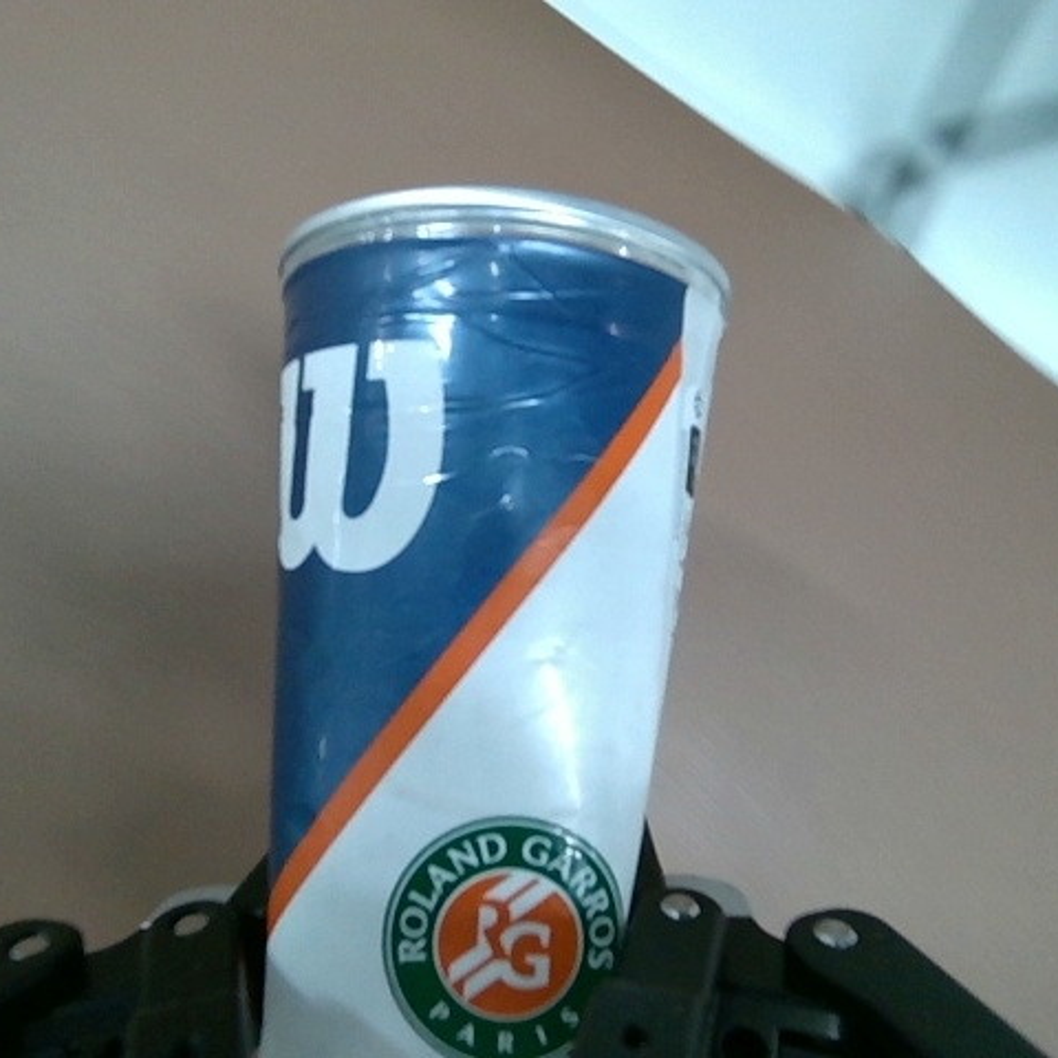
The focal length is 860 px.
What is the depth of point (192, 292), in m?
0.233
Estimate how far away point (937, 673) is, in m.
0.248
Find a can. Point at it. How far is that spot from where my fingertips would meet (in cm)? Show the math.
Where the fingertips would meet: at (471, 843), depth ~ 16.4 cm
Can: at (501, 362), depth ~ 10.3 cm
Forward = object depth - fingertip depth = 10.3 - 16.4 = -6.1 cm
Right of the fingertips ~ 0.8 cm
Down from the fingertips ~ -8.0 cm
Total distance = sqrt(forward**2 + right**2 + down**2) = sqrt((-6.1)**2 + 0.8**2 + (-8.0)**2) = 10.1 cm
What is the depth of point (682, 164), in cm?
25.8
